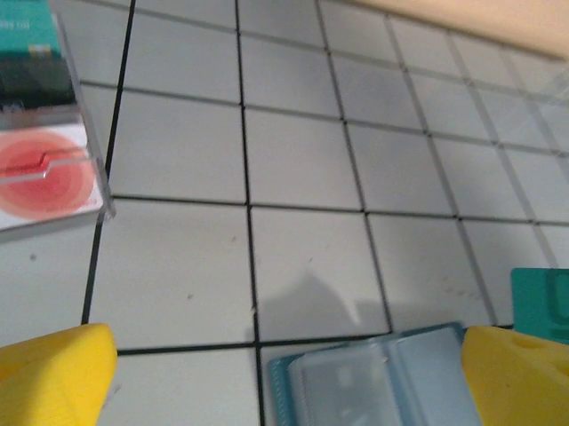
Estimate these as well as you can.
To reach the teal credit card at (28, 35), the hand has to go left.
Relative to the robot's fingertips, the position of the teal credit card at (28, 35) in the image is higher.
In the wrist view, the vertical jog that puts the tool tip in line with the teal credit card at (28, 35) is 8 centimeters up.
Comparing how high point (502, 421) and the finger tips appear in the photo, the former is lower.
